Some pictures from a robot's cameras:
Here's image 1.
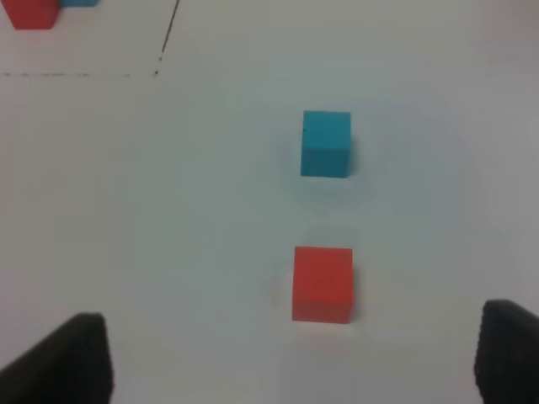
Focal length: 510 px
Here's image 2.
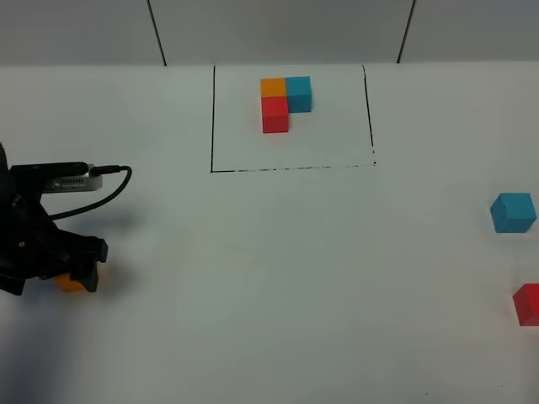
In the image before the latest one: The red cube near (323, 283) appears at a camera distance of 34.5 cm.
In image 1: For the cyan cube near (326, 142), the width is 4.1 cm.
